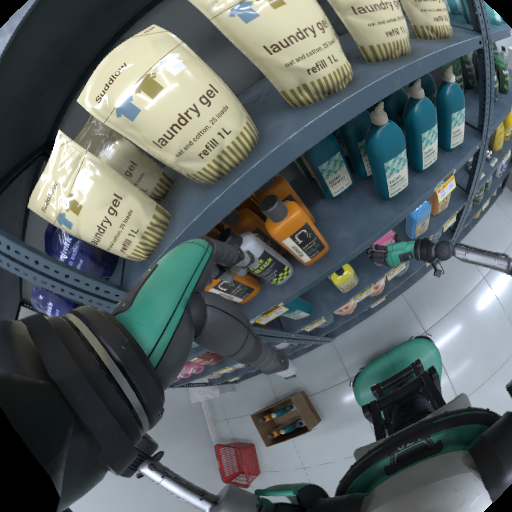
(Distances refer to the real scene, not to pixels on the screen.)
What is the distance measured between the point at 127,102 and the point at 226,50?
0.380 metres

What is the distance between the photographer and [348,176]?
1.562 ft

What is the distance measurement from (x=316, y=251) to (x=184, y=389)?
1900mm

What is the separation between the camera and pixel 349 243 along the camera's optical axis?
0.465 meters

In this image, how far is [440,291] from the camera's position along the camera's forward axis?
982 mm

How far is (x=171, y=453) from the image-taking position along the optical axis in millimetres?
1011

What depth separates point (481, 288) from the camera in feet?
2.539

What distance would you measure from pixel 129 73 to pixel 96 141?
7.28 inches

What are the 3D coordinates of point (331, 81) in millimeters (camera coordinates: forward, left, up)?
(176, -92, 213)

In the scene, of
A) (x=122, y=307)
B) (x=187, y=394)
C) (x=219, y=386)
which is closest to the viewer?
(x=122, y=307)

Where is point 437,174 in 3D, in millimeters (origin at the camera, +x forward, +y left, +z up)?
(363, -477, 214)

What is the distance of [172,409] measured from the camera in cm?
135.0

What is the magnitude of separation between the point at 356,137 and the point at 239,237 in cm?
34.9

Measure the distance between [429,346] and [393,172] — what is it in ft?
3.270

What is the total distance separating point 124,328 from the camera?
2.41 inches

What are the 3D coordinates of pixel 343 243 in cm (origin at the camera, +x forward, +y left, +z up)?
(47.5, -21.5, 3.1)

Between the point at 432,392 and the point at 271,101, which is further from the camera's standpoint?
the point at 432,392

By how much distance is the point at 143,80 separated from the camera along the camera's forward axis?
137 millimetres

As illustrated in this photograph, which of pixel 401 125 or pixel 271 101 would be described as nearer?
pixel 271 101

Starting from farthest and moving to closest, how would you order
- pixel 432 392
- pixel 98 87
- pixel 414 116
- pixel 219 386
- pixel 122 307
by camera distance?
1. pixel 219 386
2. pixel 432 392
3. pixel 414 116
4. pixel 98 87
5. pixel 122 307

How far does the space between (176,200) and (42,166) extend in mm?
516

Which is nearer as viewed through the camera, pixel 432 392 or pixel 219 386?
pixel 432 392

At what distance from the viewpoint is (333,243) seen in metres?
0.492
